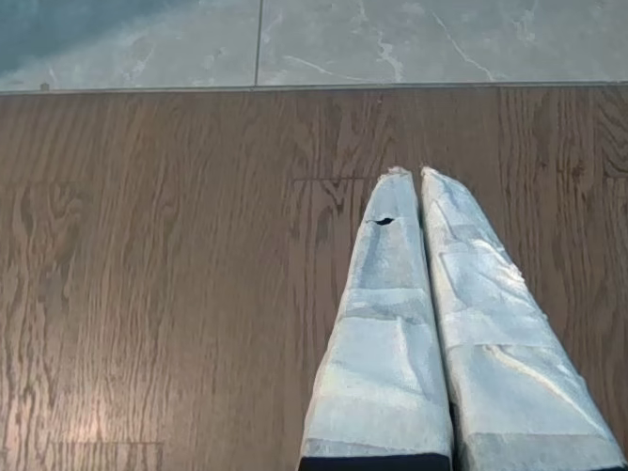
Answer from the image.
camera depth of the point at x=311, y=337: 71.3 cm.
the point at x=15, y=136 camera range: 83.2 cm.
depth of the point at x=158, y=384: 71.5 cm.
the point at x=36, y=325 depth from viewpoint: 75.0 cm.
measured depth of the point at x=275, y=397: 69.7 cm.
